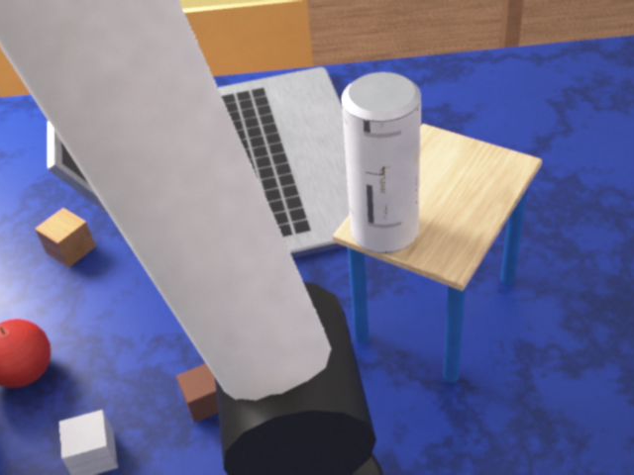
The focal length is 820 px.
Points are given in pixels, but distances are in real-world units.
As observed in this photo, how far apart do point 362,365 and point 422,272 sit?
0.150 metres

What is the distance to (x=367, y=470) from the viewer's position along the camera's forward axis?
0.621 metres

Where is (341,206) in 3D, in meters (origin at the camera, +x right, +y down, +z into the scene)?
(0.026, -0.033, 0.861)

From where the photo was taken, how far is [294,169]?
908 mm

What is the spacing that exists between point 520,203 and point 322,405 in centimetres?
33.1

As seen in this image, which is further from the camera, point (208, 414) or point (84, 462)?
point (208, 414)

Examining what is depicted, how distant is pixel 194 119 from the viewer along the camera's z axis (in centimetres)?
33.3

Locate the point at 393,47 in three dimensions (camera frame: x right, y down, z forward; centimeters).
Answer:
(24.5, -60.6, 261.7)

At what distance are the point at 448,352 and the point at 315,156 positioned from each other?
0.322m

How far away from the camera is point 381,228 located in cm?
60.4

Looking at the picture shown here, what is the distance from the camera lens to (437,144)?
71.4 cm

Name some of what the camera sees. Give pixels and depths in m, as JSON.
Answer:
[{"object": "block", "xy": [65, 237], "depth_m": 0.824}, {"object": "can", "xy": [382, 160], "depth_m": 0.558}]

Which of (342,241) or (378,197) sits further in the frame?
(342,241)

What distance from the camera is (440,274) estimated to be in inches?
23.98

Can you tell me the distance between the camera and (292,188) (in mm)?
885

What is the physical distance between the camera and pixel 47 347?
2.401ft

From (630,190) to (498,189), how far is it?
0.265 meters

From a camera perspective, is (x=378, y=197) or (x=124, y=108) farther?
(x=378, y=197)
